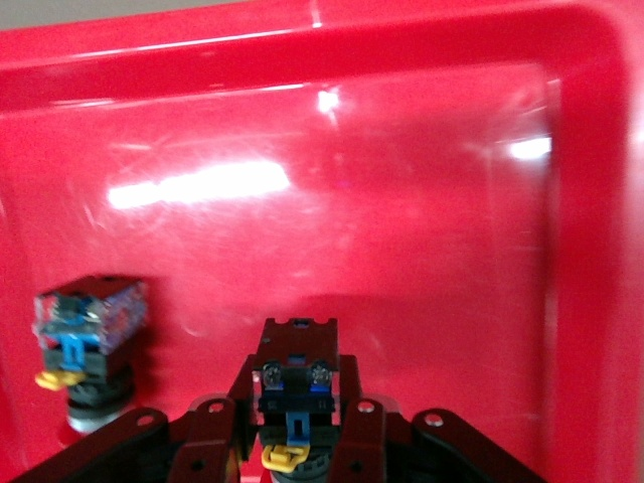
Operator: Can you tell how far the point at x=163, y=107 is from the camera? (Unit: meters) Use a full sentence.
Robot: From the lens, the point at x=163, y=107 is about 0.179 m away.
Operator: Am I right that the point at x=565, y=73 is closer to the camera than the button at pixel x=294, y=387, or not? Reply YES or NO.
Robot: NO
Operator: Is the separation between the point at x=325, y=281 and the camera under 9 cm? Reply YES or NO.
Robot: NO
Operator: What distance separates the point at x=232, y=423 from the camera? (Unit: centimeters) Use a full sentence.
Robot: From where the picture was taken, the point at x=232, y=423 is about 11.1 cm away.
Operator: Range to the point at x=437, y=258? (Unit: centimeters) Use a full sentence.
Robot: The point at x=437, y=258 lies at roughly 18.3 cm from the camera.
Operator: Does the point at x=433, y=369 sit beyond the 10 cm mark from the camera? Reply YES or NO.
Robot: YES
